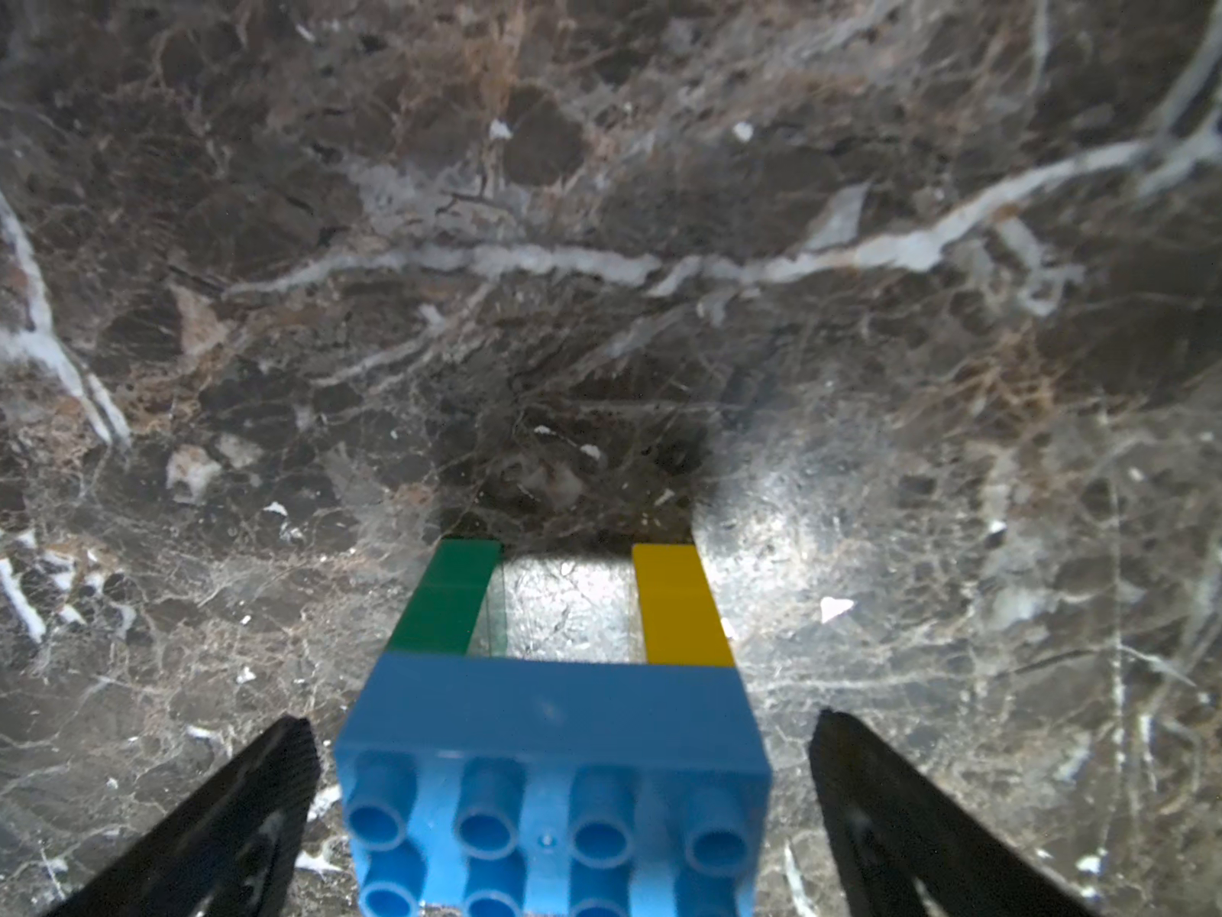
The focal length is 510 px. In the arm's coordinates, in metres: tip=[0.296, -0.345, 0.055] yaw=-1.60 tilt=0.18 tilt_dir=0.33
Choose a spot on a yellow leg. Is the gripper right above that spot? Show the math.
Yellow leg: pixel (680, 609)
Where the gripper would land: (556, 735)
Offset right in the picture: about 0.025 m
Offset up in the picture: about 0.017 m
Picture right, in the arm's axes = (cos(yaw), sin(yaw)) = (cos(-1.60), sin(-1.60)) = (-0.029, -1.000)
Picture up, in the arm's axes = (-sin(yaw), cos(yaw)) = (1.000, -0.029)
Move = offset right * picture right + offset up * picture up = 0.025 * (-0.029, -1.000) + 0.017 * (1.000, -0.029) = (0.016, -0.025) m
New position = tip + move = (0.296, -0.345) + (0.016, -0.025) = (0.312, -0.370) m
Distance to move = sqrt(0.016^2 + (-0.025)^2) = 0.030 m
Lined up (within 0.02 m)? 0.030 >= 0.02, so no
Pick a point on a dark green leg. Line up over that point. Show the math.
Dark green leg: pixel (447, 605)
Where the gripper would land: (556, 735)
Offset right in the picture: about -0.022 m
Offset up in the picture: about 0.016 m
Picture right, in the arm's axes = (cos(yaw), sin(yaw)) = (cos(-1.60), sin(-1.60)) = (-0.029, -1.000)
Picture up, in the arm's axes = (-sin(yaw), cos(yaw)) = (1.000, -0.029)
Move = offset right * picture right + offset up * picture up = -0.022 * (-0.029, -1.000) + 0.016 * (1.000, -0.029) = (0.017, 0.022) m
New position = tip + move = (0.296, -0.345) + (0.017, 0.022) = (0.313, -0.323) m
Distance to move = sqrt(0.017^2 + 0.022^2) = 0.028 m
Lined up before the move (within 0.02 m)? 0.028 >= 0.02, so no
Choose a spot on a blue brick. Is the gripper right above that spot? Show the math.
Blue brick: pixel (551, 716)
Where the gripper would land: (556, 735)
Offset right in the picture: about 0.001 m
Offset up in the picture: about 0.016 m
Picture right, in the arm's axes = (cos(yaw), sin(yaw)) = (cos(-1.60), sin(-1.60)) = (-0.029, -1.000)
Picture up, in the arm's axes = (-sin(yaw), cos(yaw)) = (1.000, -0.029)
Move = offset right * picture right + offset up * picture up = 0.001 * (-0.029, -1.000) + 0.016 * (1.000, -0.029) = (0.016, -0.001) m
New position = tip + move = (0.296, -0.345) + (0.016, -0.001) = (0.312, -0.346) m
Distance to move = sqrt(0.016^2 + (-0.001)^2) = 0.016 m
Lined up (within 0.02 m)? 0.016 < 0.02, so yes
